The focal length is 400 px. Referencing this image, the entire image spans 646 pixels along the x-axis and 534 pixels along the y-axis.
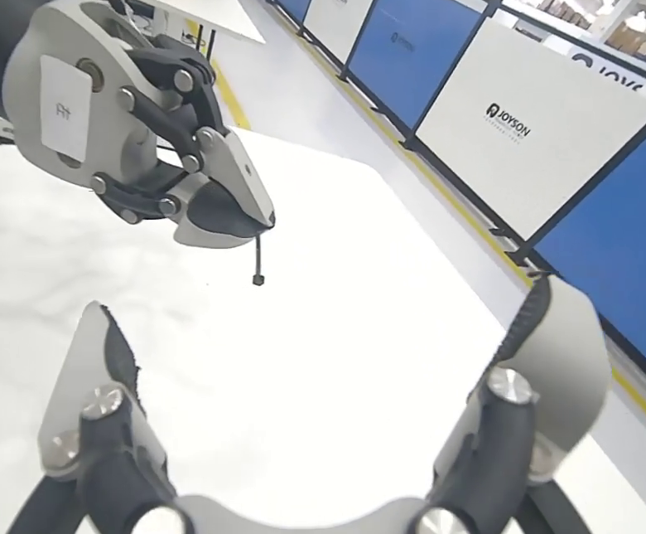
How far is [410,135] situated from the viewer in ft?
9.94

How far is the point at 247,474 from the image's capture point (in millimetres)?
226

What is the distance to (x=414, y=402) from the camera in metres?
0.33

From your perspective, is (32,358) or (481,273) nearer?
(32,358)

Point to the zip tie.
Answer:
(257, 254)

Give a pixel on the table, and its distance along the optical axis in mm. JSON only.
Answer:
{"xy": [347, 332], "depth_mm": 361}

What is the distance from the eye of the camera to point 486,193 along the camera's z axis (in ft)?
8.28

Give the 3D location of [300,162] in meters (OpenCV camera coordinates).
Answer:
(-0.031, -0.164, 0.596)

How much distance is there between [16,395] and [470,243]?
2327 mm

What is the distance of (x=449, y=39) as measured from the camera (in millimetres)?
2806

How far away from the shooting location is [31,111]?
15.6 cm

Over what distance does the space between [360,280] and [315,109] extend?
262.0cm

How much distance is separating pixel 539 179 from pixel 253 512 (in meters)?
2.53

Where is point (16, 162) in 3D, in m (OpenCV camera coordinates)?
(-0.271, -0.093, 0.325)

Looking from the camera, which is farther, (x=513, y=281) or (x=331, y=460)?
(x=513, y=281)

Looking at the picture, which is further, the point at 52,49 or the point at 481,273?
the point at 481,273

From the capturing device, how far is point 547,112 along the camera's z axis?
7.320 ft

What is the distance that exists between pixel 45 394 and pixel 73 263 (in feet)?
0.36

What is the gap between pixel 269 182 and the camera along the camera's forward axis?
50.6 cm
